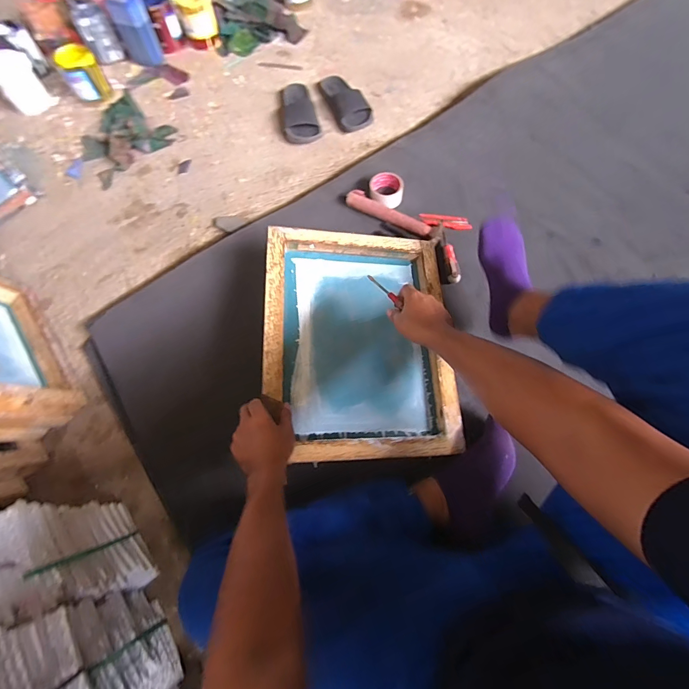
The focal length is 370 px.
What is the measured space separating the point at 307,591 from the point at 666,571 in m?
0.39

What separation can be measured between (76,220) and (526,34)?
153.5 centimetres

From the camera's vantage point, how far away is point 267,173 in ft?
3.49

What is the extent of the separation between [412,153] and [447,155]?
0.327ft

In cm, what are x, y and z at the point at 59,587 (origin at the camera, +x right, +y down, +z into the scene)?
(-37.6, 32.1, 51.4)

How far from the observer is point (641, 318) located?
41.1 centimetres

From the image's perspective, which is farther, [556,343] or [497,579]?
[556,343]

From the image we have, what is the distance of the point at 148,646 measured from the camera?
1.946 feet

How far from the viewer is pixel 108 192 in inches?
40.82

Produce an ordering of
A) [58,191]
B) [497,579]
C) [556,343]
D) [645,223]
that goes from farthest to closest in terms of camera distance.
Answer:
[58,191] → [645,223] → [556,343] → [497,579]

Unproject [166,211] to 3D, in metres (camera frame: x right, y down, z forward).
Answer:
(-0.479, -0.365, 1.011)

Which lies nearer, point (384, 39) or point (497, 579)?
point (497, 579)

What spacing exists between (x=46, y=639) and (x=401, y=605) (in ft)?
1.39

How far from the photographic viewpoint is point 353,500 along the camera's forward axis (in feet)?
2.06

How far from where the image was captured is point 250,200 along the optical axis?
102.7 centimetres

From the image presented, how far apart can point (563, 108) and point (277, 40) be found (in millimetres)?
966

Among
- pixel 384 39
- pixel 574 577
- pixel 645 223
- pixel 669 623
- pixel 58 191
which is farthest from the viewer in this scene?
pixel 384 39

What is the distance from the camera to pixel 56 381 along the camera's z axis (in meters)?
0.80

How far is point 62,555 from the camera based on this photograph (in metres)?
0.56

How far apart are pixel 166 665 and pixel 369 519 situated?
396 mm

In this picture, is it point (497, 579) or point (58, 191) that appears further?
point (58, 191)

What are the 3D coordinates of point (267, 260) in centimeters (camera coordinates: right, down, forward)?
(-15.2, -17.2, 75.0)

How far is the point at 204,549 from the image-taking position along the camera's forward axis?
585 millimetres
